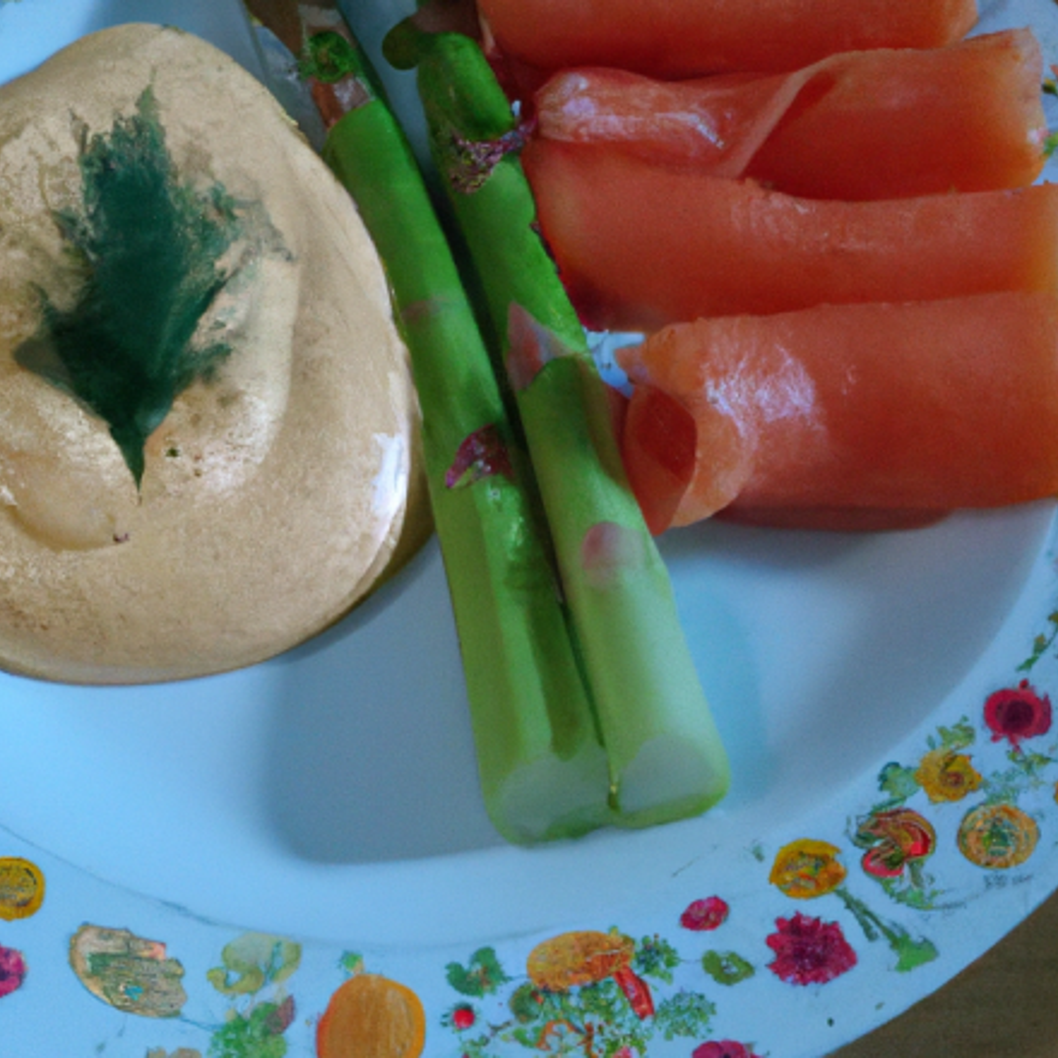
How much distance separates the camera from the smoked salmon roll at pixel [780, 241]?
Close to 0.244 m.

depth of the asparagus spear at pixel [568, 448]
Estimated at 0.232 m.

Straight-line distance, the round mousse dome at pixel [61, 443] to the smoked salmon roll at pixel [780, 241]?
Just about 0.116 m.

